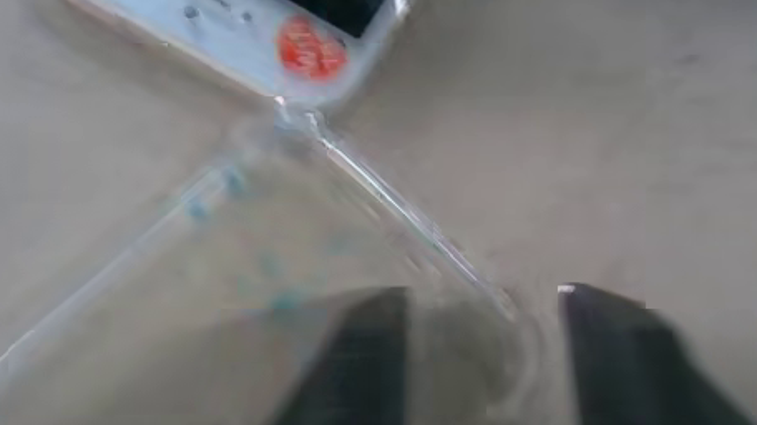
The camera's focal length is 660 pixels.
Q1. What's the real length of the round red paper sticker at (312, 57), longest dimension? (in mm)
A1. I'd say 12 millimetres.

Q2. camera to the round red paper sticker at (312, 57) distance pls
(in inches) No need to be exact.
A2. The camera is 4 inches from the round red paper sticker at (312, 57).

